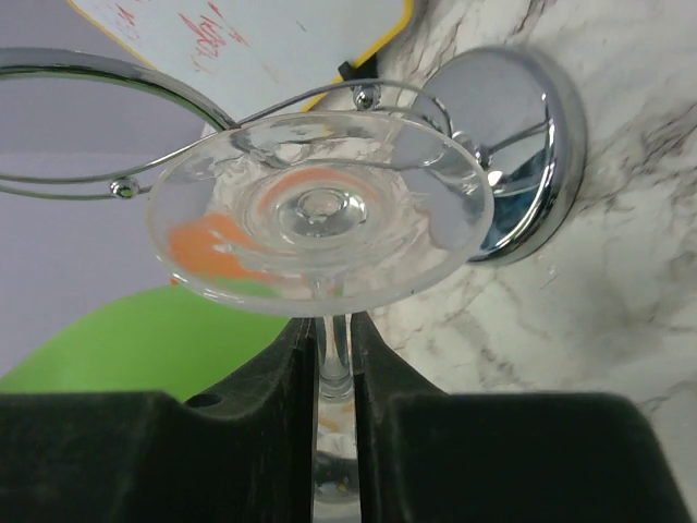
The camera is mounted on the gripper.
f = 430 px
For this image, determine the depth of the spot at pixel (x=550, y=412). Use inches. Roughly 1.3 inches.
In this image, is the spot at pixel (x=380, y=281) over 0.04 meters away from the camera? Yes.
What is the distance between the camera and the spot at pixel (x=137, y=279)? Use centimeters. Roughly 85.1 centimeters.
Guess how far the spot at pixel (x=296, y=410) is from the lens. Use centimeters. Roughly 8.9 centimeters.
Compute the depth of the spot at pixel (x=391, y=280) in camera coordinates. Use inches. Roughly 3.9 inches.
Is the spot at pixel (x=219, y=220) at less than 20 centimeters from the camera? Yes.
